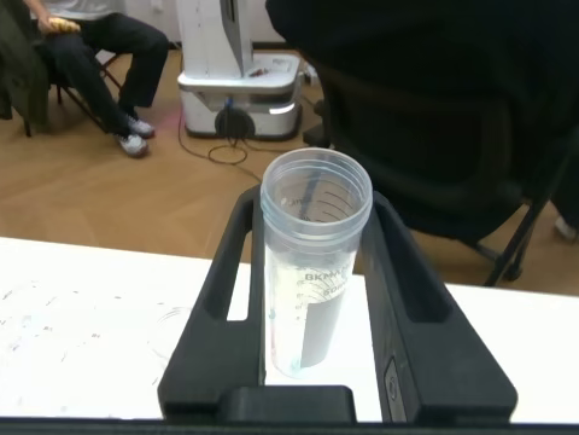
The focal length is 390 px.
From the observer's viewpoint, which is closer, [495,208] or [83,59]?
[495,208]

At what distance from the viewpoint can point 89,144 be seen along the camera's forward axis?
196.0cm

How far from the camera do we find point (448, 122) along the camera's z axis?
654 millimetres

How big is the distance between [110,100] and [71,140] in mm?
400

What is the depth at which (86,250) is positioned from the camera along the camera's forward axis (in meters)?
0.399

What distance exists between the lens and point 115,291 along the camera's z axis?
0.358m

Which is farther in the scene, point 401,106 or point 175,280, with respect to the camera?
point 401,106

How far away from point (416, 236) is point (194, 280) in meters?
1.203

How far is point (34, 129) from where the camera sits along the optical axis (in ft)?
6.854

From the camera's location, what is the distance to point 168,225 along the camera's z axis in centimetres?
149.6

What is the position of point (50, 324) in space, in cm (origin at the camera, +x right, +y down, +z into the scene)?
(-20.9, 9.3, 33.1)

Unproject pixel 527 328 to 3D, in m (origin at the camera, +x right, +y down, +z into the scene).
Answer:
(0.197, 0.091, 0.328)

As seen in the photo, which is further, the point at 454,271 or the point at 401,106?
the point at 454,271

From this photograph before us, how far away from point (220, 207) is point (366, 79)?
1.043 meters

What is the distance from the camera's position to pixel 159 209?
1567mm

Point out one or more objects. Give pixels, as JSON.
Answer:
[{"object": "emptied clear test tube", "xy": [311, 272]}]

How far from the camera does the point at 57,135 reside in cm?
203.0

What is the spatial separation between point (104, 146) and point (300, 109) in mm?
1043
